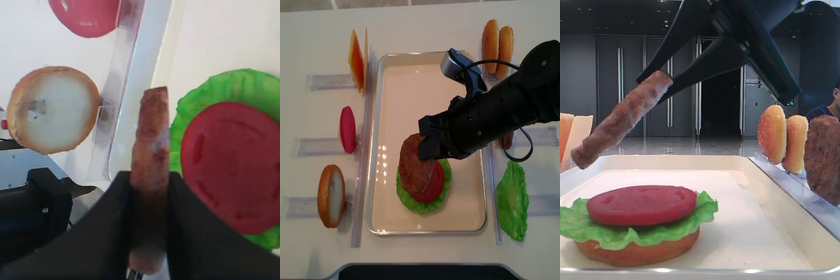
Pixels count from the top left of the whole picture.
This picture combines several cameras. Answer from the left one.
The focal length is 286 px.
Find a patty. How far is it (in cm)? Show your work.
Location: (151, 135)
Opposite edges: (130, 180), (168, 180)
Span in pixels = 168 − 130 = 38 px
True span ≈ 1.4 cm
Depth = focal length × true span / span in pixels = 286 × 1.4 / 38 = 10.5 cm
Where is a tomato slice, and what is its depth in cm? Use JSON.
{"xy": [240, 168], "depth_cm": 18.4}
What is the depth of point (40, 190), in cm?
43.3
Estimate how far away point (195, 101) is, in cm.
21.6
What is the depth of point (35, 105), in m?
0.27
